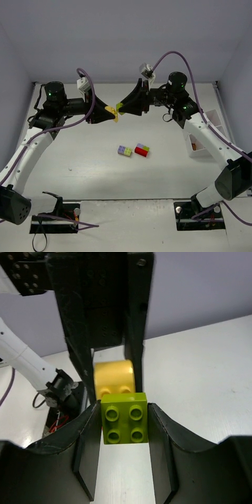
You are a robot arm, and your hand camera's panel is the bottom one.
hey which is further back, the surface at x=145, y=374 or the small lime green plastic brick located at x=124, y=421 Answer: surface at x=145, y=374
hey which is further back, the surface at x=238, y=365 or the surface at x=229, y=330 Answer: surface at x=229, y=330
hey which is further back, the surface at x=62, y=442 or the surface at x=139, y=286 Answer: surface at x=139, y=286
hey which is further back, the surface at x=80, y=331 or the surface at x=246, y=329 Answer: surface at x=246, y=329
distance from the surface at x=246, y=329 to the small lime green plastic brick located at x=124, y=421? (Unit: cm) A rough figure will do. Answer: 66
